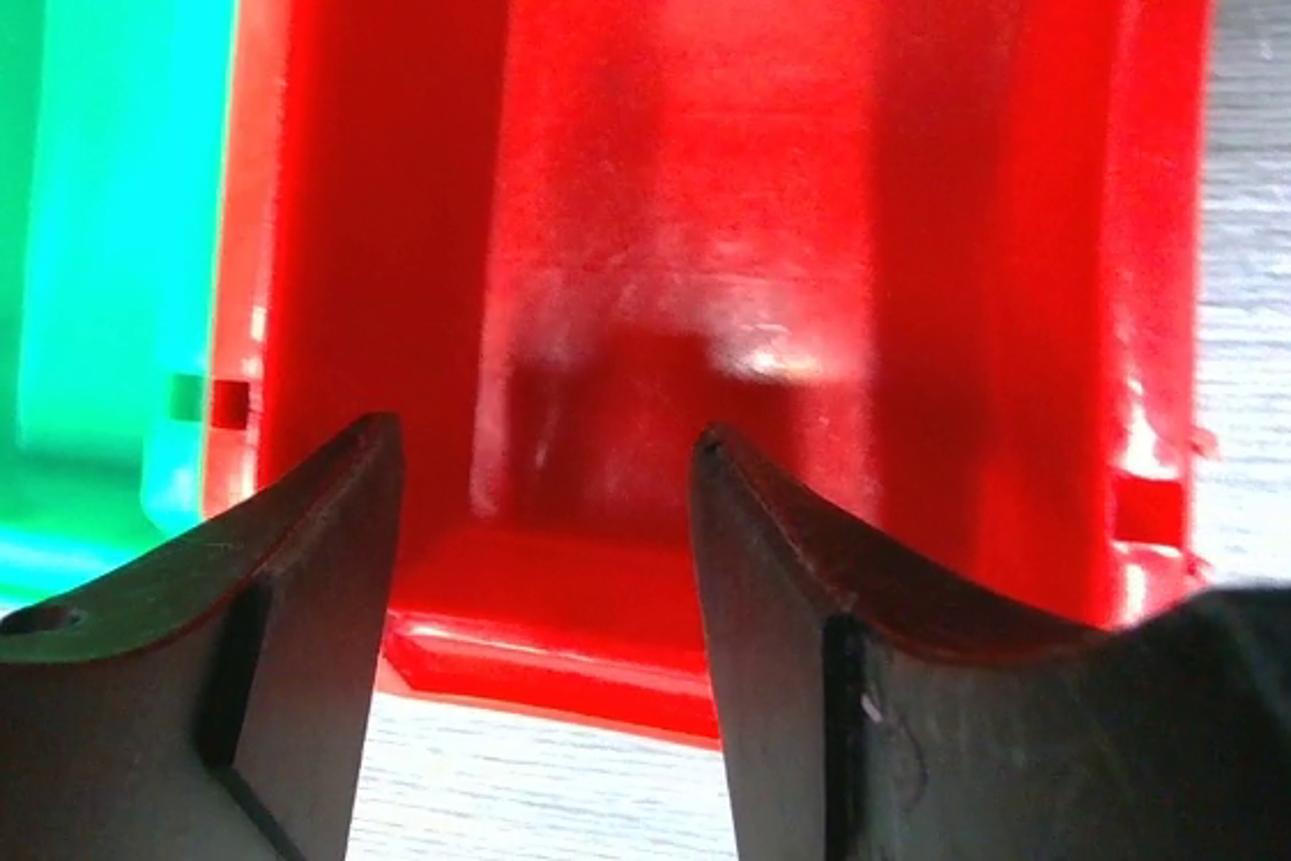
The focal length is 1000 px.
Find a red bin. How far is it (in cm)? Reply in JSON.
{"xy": [790, 54], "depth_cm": 18.9}
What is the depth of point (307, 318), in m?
0.145
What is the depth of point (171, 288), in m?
0.233
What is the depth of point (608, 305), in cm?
19.9
